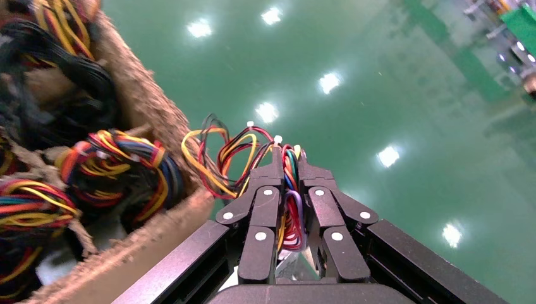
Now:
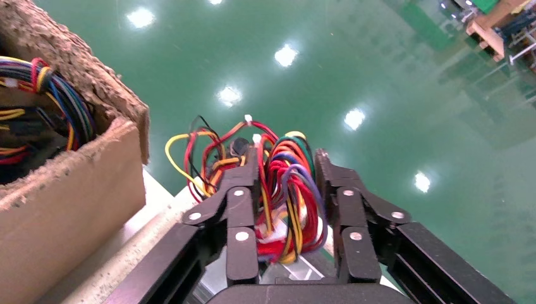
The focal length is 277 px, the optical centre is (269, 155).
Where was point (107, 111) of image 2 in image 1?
[192, 177]
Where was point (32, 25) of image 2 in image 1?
[149, 98]
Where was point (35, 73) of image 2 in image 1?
[154, 155]
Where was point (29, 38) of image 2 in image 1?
[144, 107]
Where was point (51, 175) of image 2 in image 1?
[150, 238]
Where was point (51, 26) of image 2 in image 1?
[163, 102]
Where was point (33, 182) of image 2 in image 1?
[137, 242]
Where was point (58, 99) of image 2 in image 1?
[164, 174]
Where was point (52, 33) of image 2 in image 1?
[163, 107]
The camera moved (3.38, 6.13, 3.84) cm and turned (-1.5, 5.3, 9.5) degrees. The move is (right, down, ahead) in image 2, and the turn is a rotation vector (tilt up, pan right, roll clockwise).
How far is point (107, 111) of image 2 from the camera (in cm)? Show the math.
Same point in image 1: (192, 177)
Lens distortion: small
Corrected for the turn = (192, 177) rotated by (1.5, -5.3, -9.5) degrees = (168, 185)
Shift in y = 185 − 111 = 74 px
Pixels from centre = 185 − 155 = 30 px
Depth = (focal length × move down − pixels from centre × move ahead) / shift = (277 × 6.13 − 30 × 3.84) / 74 = (1698.01 − 115.2) / 74 = 1582.81 / 74 = 21.4 cm
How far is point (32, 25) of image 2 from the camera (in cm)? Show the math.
Same point in image 1: (149, 98)
Lens distortion: small
Corrected for the turn = (149, 98) rotated by (1.5, -5.3, -9.5) degrees = (108, 111)
Shift in y = 111 − 25 = 86 px
Pixels from centre = 111 − 155 = -44 px
Depth = (focal length × move down − pixels from centre × move ahead) / shift = (277 × 6.13 − (-44) × 3.84) / 86 = (1698.01 − (-168.96)) / 86 = 1866.97 / 86 = 21.7 cm
